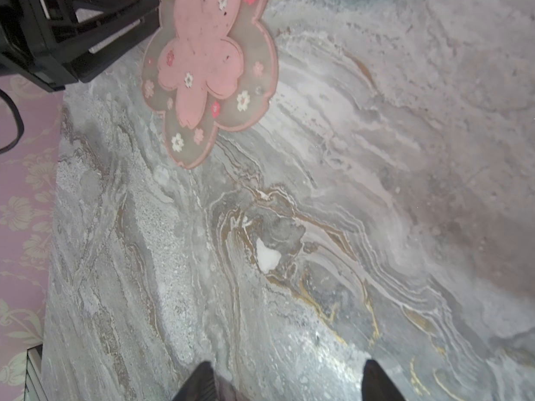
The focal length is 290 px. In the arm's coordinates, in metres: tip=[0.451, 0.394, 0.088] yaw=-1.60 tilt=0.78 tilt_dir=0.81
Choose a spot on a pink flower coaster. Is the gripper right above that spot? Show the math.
Pink flower coaster: pixel (210, 63)
Where the gripper would land: (361, 318)
Gap right in the picture: about -0.110 m
Gap up in the picture: about 0.155 m
Picture right, in the arm's axes = (cos(yaw), sin(yaw)) = (cos(-1.60), sin(-1.60)) = (-0.029, -1.000)
Picture up, in the arm's axes = (-sin(yaw), cos(yaw)) = (1.000, -0.029)
Move = gap right * picture right + gap up * picture up = -0.110 * (-0.029, -1.000) + 0.155 * (1.000, -0.029) = (0.158, 0.106) m
Goal = tip + move = (0.451, 0.394) + (0.158, 0.106) = (0.609, 0.500) m
Distance to move = sqrt(0.158^2 + 0.106^2) = 0.190 m
Lined up (within 0.02 m)? 0.190 >= 0.02, so no
